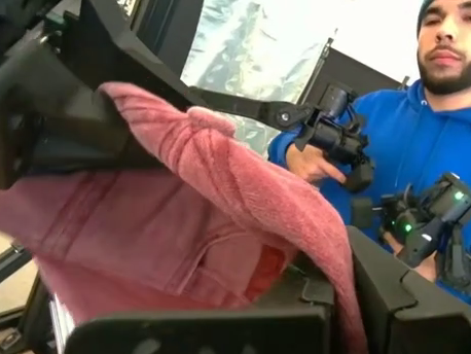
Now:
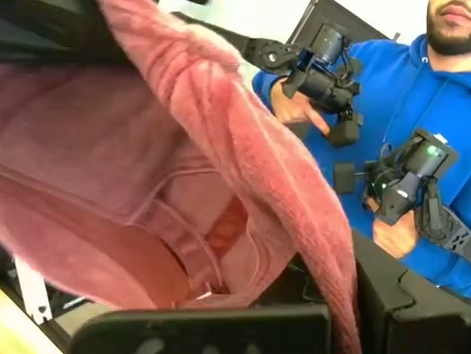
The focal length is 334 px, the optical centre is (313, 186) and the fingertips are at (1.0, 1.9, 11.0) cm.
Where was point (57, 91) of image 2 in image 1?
[111, 191]
